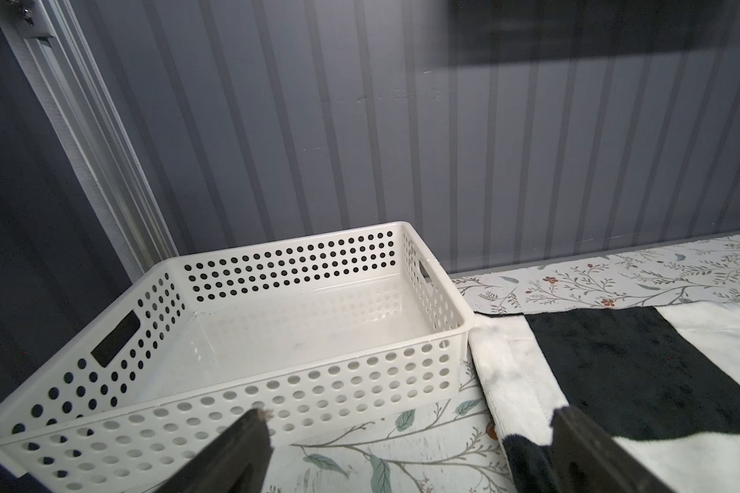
does the tool need to go right to center on the basket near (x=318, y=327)
=> no
What's the approach-axis offset to the basket from the fingertips?
=> 23.2 cm
